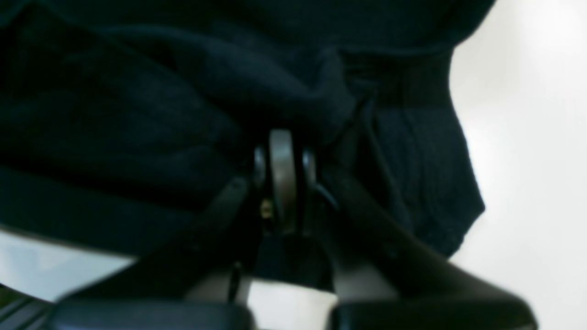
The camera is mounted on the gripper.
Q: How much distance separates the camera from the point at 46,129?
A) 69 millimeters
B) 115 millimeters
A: B
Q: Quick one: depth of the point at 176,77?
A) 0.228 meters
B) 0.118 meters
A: B
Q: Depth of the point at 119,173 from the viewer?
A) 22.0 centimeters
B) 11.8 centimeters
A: B
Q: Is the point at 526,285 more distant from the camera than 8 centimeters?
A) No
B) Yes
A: B
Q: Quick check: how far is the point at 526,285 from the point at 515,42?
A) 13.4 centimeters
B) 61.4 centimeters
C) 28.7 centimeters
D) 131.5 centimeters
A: A
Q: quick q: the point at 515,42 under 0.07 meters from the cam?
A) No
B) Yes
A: A
